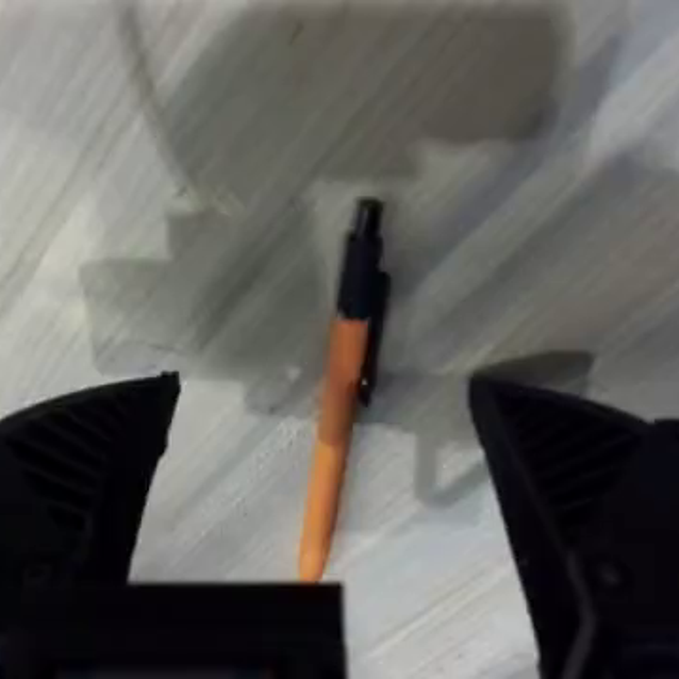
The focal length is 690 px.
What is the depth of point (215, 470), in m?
0.238
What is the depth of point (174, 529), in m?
0.254
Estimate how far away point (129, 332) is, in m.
0.215
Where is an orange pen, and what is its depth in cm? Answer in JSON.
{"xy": [351, 366], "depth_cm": 19.8}
